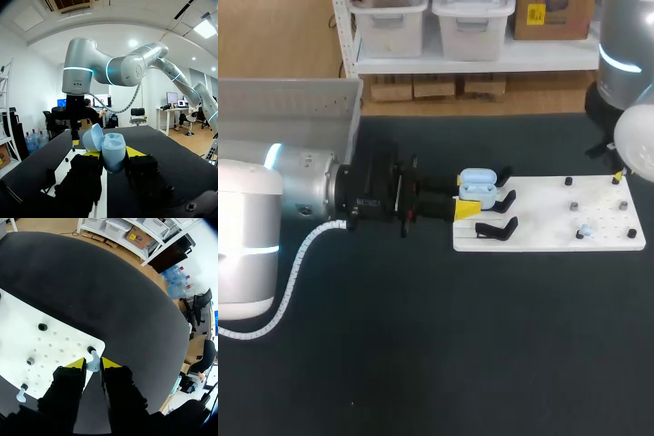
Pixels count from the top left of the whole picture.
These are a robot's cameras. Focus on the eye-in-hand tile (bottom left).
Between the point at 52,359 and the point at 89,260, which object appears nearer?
the point at 52,359

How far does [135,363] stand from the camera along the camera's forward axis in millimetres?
180

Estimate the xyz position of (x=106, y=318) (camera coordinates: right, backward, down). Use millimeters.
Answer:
(-5, -159, -15)

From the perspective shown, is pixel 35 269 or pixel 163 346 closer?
pixel 35 269

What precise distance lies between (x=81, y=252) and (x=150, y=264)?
166.2 cm

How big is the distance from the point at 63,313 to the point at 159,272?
1.822 meters

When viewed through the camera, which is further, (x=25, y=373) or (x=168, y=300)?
(x=168, y=300)

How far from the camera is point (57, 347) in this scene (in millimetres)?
124

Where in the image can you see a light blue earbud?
(92, 361)

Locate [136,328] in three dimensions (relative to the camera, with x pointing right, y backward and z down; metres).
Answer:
(0.053, -0.182, 0.004)

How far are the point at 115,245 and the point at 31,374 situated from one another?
1.590 m

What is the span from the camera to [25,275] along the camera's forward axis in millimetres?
106

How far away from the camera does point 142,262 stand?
4.080ft

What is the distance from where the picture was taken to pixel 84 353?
0.454ft

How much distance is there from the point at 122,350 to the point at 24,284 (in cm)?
21.7

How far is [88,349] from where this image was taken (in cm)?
13.8

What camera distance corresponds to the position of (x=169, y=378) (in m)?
0.241

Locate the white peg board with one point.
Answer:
(11, 331)

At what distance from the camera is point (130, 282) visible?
0.183 meters
